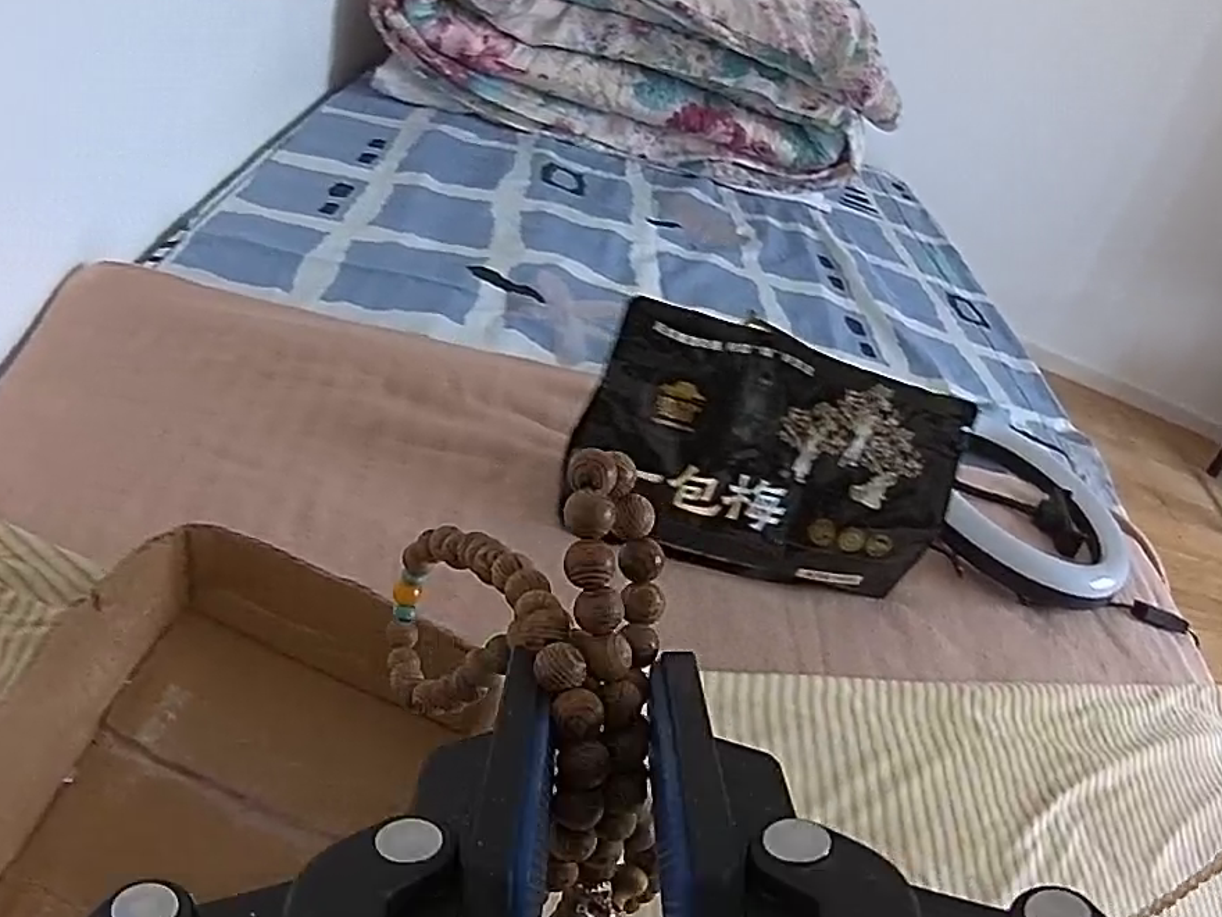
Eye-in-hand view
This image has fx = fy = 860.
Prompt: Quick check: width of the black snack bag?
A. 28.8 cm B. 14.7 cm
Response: B.

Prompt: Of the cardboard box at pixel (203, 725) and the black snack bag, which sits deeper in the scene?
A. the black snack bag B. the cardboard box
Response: A.

